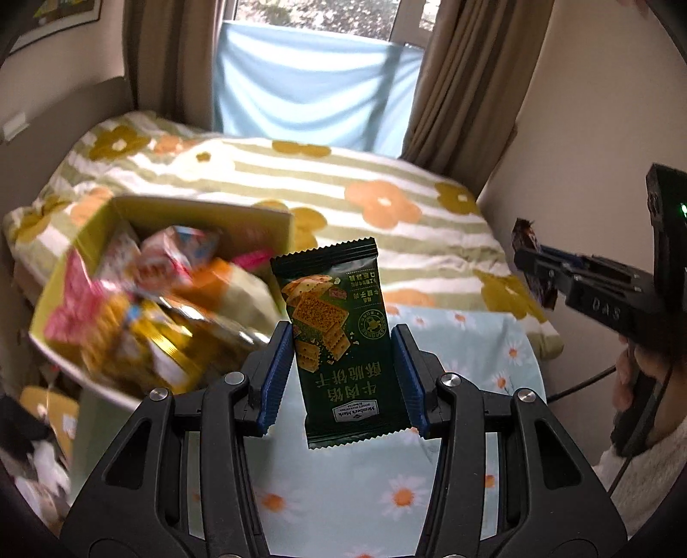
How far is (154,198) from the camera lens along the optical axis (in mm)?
294

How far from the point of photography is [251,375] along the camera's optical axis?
8.1 cm

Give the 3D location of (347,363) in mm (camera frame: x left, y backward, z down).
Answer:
(-1, -109, 42)

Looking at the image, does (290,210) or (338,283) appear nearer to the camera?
(338,283)

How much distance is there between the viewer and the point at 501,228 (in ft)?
3.710

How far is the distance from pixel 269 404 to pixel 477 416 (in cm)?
6.3

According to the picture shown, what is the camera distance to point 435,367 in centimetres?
8.5

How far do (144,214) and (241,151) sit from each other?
0.833 m

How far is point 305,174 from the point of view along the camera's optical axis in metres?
1.011

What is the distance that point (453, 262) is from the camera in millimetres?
861

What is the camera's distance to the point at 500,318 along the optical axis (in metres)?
0.470

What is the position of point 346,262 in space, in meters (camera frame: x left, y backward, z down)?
(0.000, -0.118, -0.002)

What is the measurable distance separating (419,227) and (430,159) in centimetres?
60.6

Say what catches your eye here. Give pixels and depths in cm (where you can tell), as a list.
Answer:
- daisy-print cloth [386, 494]
- yellow-green cardboard box [275, 228]: 33.8 cm
- dark green cracker packet [339, 331]: 11.2 cm
- wall [579, 150]

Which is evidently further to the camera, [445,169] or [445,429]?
[445,169]

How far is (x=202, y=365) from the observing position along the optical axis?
19.5cm

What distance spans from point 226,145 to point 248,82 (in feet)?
1.403

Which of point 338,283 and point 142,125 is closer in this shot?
point 338,283
